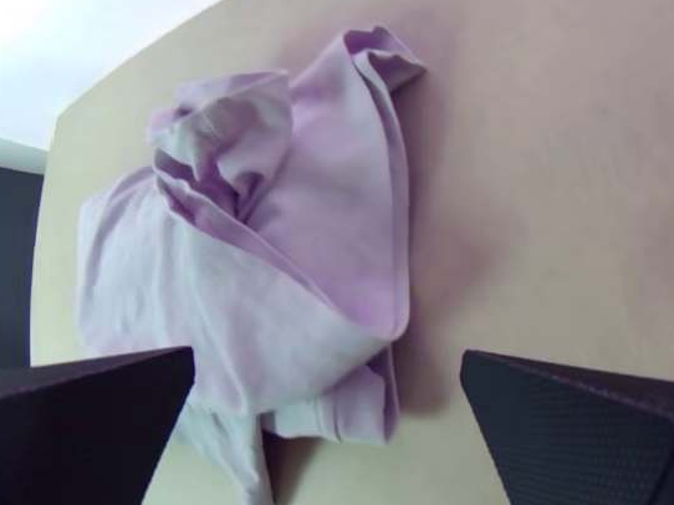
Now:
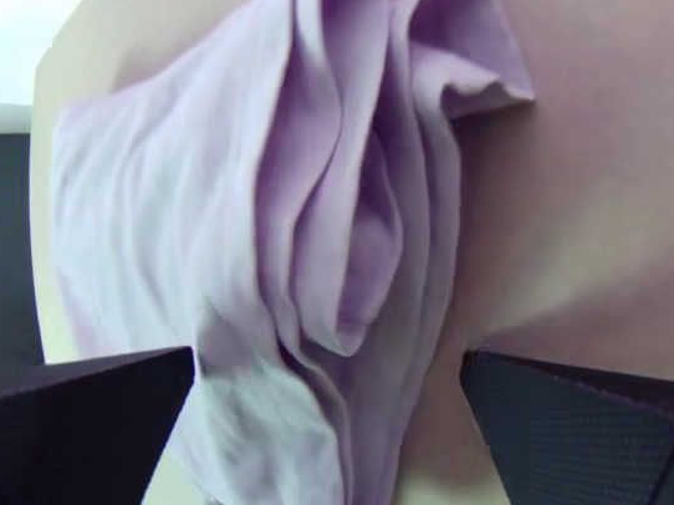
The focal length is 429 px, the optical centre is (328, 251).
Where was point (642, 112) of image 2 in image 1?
[600, 269]
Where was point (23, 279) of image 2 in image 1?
[6, 315]
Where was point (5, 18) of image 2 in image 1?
[40, 64]
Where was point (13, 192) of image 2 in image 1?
[7, 227]
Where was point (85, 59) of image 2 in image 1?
[122, 127]
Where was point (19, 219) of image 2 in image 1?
[9, 255]
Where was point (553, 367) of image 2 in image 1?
on the gripper
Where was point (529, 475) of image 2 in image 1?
on the gripper
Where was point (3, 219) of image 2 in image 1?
out of view
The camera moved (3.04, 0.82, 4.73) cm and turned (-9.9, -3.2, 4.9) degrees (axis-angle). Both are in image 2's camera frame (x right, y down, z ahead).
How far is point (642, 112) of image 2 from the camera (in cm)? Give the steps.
In image 1: (600, 269)
Lens distortion: too large to triangulate
Depth ≈ 7.6 cm
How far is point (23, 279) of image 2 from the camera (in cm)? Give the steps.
In image 1: (6, 315)
Lens distortion: too large to triangulate
Depth ≈ 137.8 cm
